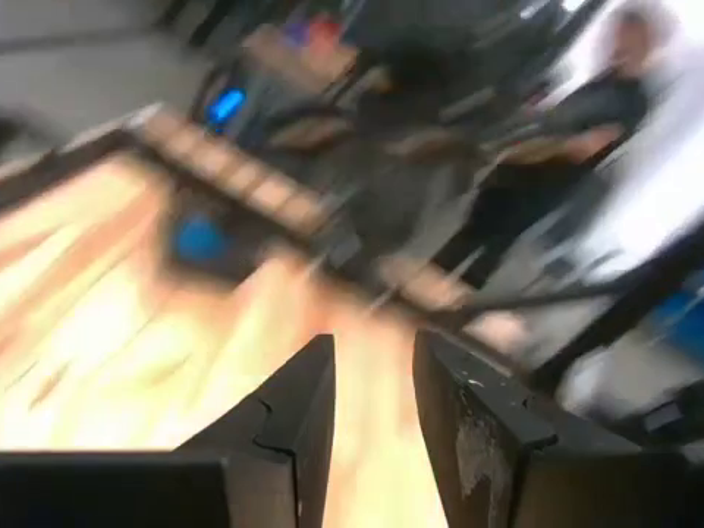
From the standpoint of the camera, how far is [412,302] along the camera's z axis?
2.349 feet

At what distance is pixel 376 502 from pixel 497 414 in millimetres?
408

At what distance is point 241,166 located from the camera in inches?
31.75

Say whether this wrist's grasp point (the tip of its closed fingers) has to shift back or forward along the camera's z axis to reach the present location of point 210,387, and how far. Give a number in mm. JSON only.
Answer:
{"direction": "forward", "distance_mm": 313}

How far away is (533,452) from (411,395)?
1.777ft

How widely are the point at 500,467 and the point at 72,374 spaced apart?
382 mm

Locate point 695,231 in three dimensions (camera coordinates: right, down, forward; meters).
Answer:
(0.442, -0.042, 0.621)

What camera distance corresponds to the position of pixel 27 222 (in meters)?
0.449

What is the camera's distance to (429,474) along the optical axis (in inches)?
19.39

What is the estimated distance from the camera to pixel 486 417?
0.224 feet

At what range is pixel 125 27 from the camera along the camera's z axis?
3712mm

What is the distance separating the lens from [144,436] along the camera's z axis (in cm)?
35.3

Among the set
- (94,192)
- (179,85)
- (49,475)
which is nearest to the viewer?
(49,475)

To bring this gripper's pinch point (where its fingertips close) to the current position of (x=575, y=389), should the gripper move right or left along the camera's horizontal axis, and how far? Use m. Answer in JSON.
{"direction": "right", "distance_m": 0.324}

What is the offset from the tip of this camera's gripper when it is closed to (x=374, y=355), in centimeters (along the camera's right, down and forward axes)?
(2.2, 9.6, 49.2)

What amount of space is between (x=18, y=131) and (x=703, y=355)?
4.783m

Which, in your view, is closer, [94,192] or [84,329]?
[84,329]

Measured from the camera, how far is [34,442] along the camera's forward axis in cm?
30.7

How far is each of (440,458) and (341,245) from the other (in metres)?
0.626

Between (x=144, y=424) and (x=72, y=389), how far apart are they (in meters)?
0.060

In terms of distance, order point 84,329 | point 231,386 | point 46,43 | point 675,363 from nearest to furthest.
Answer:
point 84,329
point 231,386
point 46,43
point 675,363

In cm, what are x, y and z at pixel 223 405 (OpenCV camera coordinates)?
(-11.4, 12.5, 41.5)

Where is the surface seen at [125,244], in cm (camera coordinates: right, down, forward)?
(-24.5, -2.1, 50.3)

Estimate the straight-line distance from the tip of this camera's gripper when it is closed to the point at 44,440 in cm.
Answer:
31.1

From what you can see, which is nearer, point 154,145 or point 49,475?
point 49,475

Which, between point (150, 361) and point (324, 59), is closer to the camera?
point (150, 361)

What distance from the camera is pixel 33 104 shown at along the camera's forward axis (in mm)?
2209
